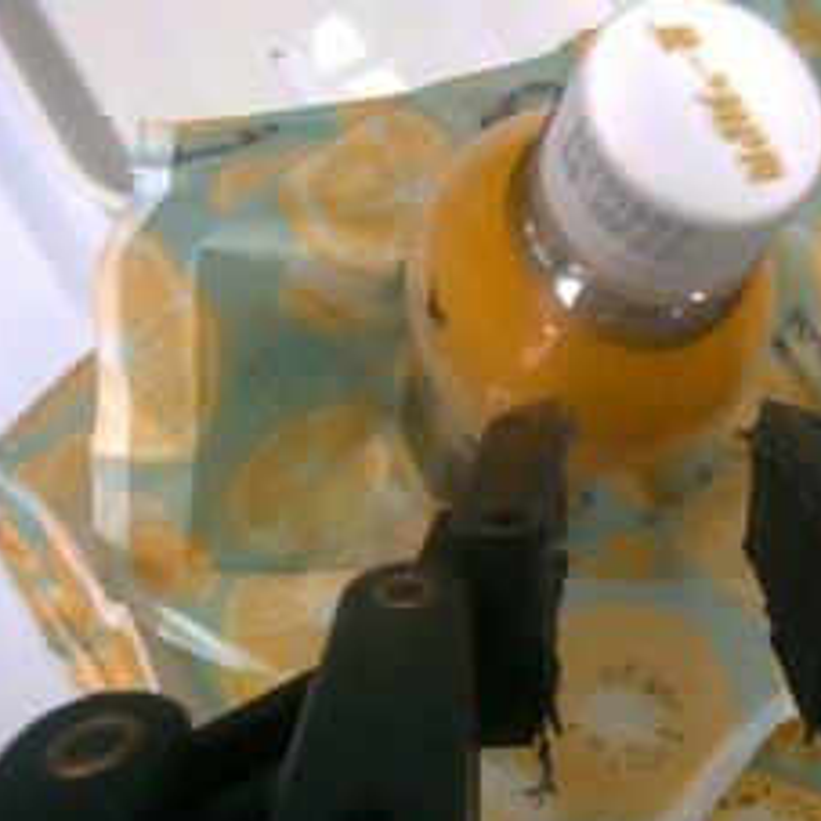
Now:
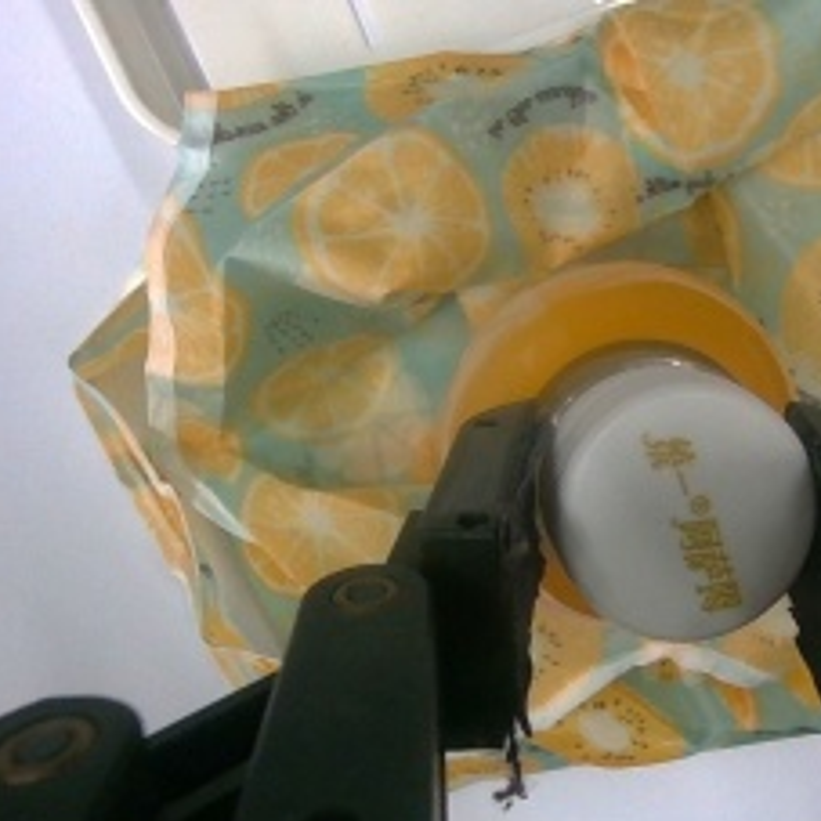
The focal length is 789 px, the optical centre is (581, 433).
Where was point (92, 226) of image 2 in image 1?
[20, 350]
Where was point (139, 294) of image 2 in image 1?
[82, 366]
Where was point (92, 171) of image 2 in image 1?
[21, 292]
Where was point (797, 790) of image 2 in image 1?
out of view
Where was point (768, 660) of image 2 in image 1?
out of view
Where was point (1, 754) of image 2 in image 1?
on the gripper
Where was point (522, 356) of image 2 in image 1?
moved
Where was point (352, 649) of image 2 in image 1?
on the gripper
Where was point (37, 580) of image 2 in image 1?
out of view
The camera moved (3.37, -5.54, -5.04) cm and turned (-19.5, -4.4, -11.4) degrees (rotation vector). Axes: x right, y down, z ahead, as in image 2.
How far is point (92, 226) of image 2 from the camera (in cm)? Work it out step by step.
Match in image 1: (20, 350)
Lens distortion: small
With the camera's turn undone = (20, 350) rotated by (19.5, 4.4, 11.4) degrees = (101, -47)
Shift in y = -47 − 226 = -273 px
Pixels from centre = -47 − 433 = -480 px
Depth = (focal length × move down − pixels from centre × move ahead) / shift = (789 × (-5.54) − (-480) × (-5.04)) / (-273) = (-4371.06 − 2419.2) / (-273) = -6790.26 / (-273) = 24.9 cm
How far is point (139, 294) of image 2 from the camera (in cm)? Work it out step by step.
Match in image 1: (82, 366)
Lens distortion: small
With the camera's turn undone = (82, 366) rotated by (19.5, 4.4, 11.4) degrees = (165, -15)
Shift in y = -15 − 294 = -309 px
Pixels from centre = -15 − 433 = -448 px
Depth = (focal length × move down − pixels from centre × move ahead) / shift = (789 × (-5.54) − (-448) × (-5.04)) / (-309) = (-4371.06 − 2257.92) / (-309) = -6628.98 / (-309) = 21.5 cm
